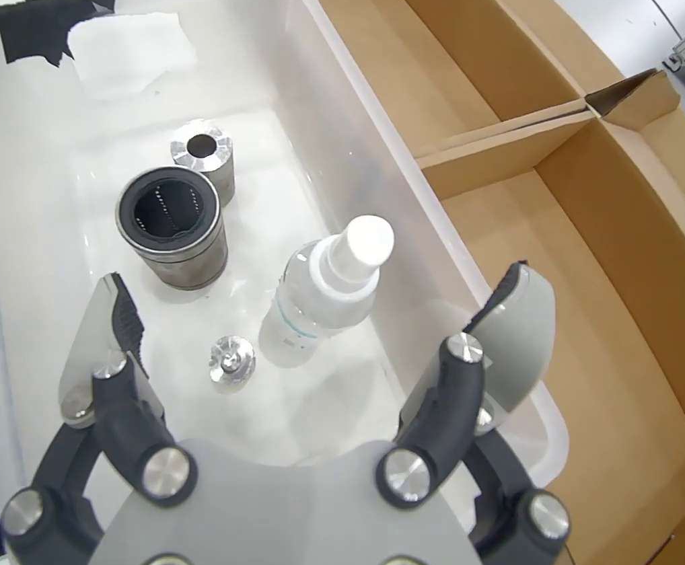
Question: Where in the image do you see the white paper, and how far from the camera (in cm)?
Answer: x=130, y=52, 16.6 cm

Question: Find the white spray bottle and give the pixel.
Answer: x=329, y=292

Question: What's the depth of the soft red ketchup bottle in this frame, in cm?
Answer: I can't find the soft red ketchup bottle in this picture.

